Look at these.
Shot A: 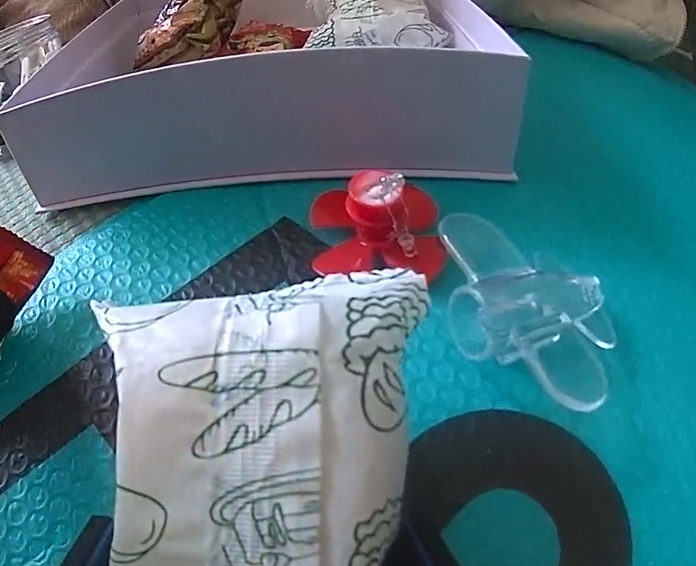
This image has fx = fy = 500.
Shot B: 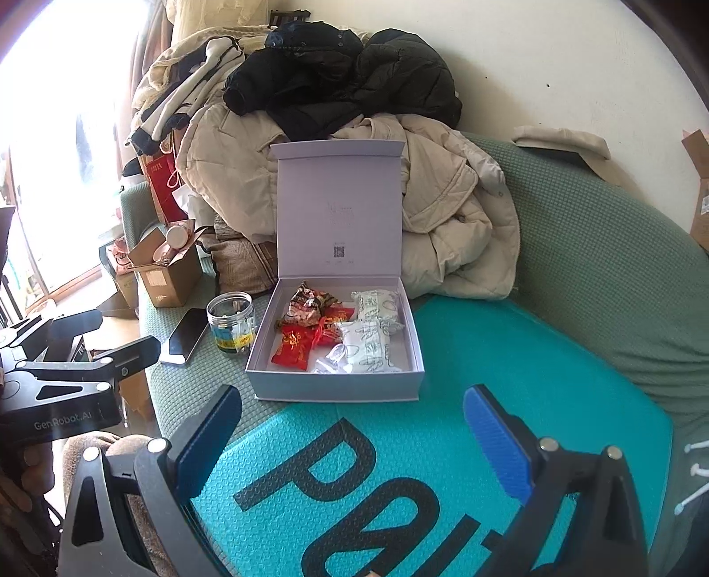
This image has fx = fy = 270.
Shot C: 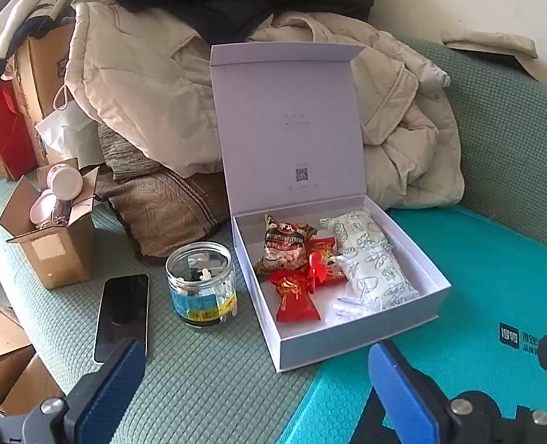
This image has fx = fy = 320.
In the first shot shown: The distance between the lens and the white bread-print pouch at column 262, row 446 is 8.5 cm.
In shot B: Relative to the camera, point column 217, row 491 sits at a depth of 21.9 cm.
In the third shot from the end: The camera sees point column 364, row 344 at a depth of 9.3 cm.
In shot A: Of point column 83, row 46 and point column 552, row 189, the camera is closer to point column 552, row 189.
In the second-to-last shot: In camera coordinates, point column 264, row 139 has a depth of 48.6 cm.
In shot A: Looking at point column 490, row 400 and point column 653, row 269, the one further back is point column 653, row 269.
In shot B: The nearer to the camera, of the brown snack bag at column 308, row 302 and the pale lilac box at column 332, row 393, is the pale lilac box.
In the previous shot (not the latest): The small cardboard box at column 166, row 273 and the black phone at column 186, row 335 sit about 13.7 cm from each other.
